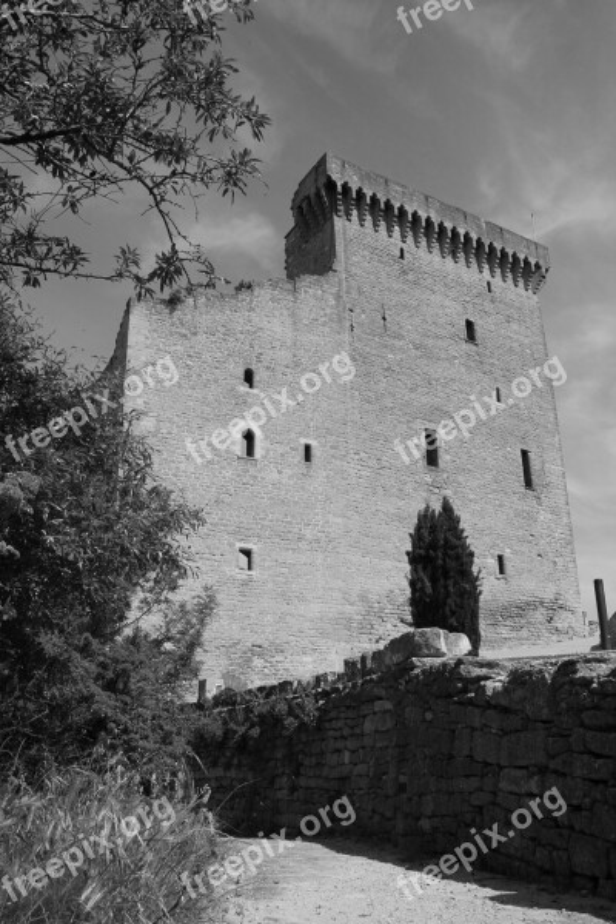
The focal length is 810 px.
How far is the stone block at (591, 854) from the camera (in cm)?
487.5
